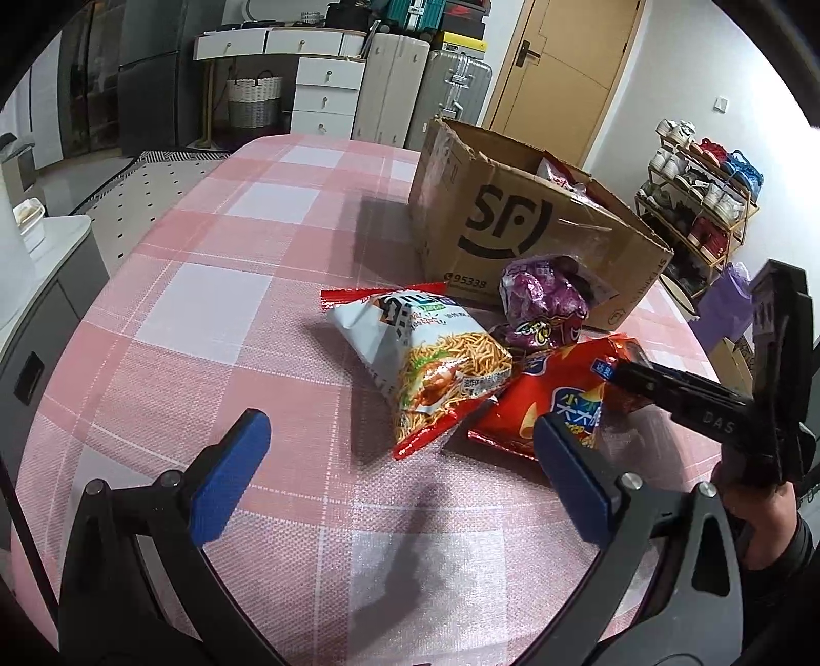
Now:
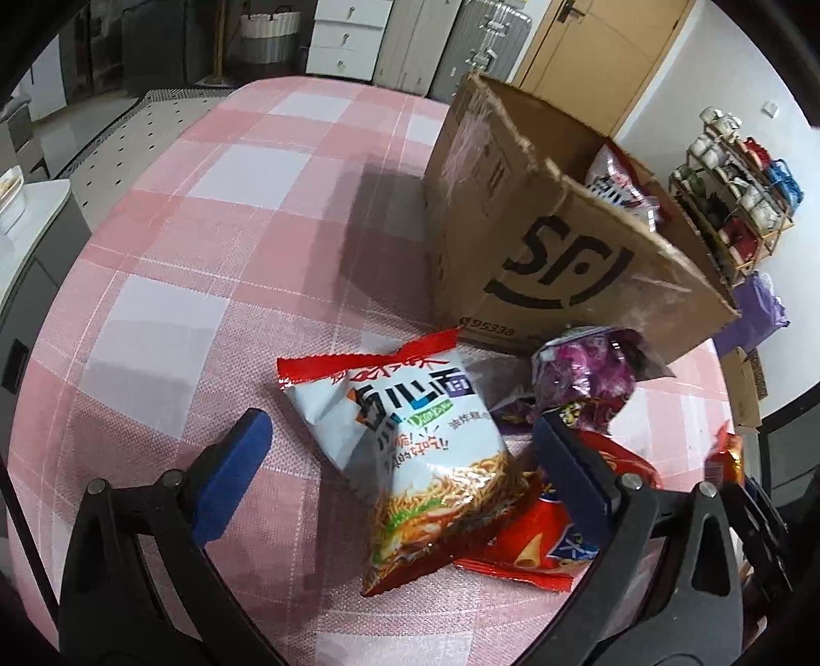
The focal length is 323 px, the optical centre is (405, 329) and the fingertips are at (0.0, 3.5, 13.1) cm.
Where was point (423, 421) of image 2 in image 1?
[427, 309]
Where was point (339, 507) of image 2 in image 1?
[367, 411]
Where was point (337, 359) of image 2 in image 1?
[362, 290]
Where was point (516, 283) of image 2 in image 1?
[477, 237]
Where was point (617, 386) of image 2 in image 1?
[569, 303]
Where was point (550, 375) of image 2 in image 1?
[515, 301]
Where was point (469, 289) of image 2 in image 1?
[447, 252]
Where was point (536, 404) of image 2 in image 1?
[510, 325]
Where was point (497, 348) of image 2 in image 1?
[479, 305]
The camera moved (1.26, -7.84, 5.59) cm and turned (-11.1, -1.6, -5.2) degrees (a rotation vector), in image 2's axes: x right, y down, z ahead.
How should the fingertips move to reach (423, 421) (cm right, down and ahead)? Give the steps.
Match in image 1: (427, 309)
Lens distortion: small
Without the rotation = (427, 309) rotated by (11.1, 1.6, 5.2) degrees = (442, 247)
Shift in y = 247 - 421 = -174 px
Pixels from centre = 247 - 329 = -82 px
Depth = (focal length * move down - pixels from centre * move ahead) / shift = (323 * (-7.84) - (-82) * 5.59) / (-174) = (-2532.32 - (-458.38)) / (-174) = -2073.94 / (-174) = 11.9 cm
Right of the camera = (x - centre x) * depth / focal length = (423 - 405) * 11.9 / 323 = 0.7 cm
Down from the camera = (y - centre y) * depth / focal length = (421 - 329) * 11.9 / 323 = 3.4 cm
From the fingertips = (right, down, depth) - fingertips = (0.7, 3.4, 11.9) - (0.0, 3.5, 13.1) = (0.7, -0.1, -1.2) cm
Would the fingertips close on that exact spot? yes
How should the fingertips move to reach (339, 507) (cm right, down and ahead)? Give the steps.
Match in image 1: (367, 411)
Lens distortion: too large to triangulate
Depth by eye: about 13.6 cm
Right of the camera: about -3.2 cm
Down from the camera: about 8.7 cm
From the fingertips = (right, down, depth) - fingertips = (-3.2, 8.7, 13.6) - (0.0, 3.5, 13.1) = (-3.2, 5.2, 0.5) cm
Would the fingertips close on that exact spot? no
